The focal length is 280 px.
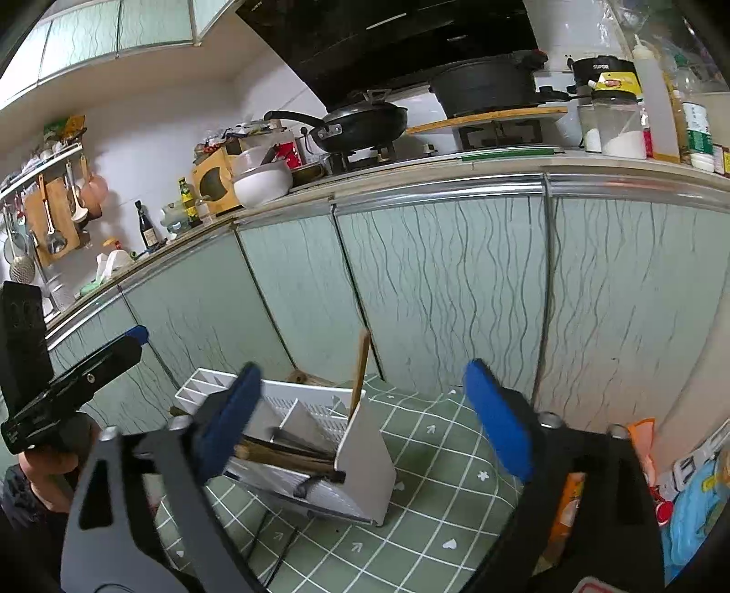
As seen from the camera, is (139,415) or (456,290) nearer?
(456,290)

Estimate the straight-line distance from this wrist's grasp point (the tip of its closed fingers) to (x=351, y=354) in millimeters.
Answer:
752

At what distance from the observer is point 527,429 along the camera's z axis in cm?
7.1

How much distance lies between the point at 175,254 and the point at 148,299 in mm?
161

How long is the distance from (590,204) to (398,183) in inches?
13.72

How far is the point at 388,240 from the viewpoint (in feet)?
1.908

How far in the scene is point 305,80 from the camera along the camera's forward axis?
2.920ft

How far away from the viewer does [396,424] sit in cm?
39.2

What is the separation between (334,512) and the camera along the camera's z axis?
24.9 centimetres

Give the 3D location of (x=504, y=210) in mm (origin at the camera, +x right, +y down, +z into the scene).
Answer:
(239, -137, 414)

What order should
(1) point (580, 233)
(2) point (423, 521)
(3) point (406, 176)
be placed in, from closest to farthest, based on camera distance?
(2) point (423, 521) → (1) point (580, 233) → (3) point (406, 176)

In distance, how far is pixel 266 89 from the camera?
3.849ft

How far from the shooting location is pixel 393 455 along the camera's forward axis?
344mm

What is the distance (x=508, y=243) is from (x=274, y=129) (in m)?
1.135

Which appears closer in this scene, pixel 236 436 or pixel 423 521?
pixel 236 436

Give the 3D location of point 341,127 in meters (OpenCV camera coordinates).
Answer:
(-0.056, -0.459, 0.687)

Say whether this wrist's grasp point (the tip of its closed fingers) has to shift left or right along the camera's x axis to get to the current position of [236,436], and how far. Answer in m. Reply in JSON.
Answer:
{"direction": "left", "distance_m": 0.046}

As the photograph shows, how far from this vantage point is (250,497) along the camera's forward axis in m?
0.309

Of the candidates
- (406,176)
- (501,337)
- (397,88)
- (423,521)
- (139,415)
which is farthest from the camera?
(397,88)

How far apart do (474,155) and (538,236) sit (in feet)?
0.622

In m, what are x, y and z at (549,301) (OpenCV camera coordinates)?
(0.339, 0.019, 0.428)

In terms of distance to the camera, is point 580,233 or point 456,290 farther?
point 456,290

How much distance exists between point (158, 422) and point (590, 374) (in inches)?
46.55

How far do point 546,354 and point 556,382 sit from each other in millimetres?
86

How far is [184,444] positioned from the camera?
0.064m

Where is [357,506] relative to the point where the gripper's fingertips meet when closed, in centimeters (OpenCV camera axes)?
(-0.5, 16.3, 7.6)

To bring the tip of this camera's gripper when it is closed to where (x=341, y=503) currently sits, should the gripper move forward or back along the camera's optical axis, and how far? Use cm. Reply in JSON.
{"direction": "forward", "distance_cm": 8.3}
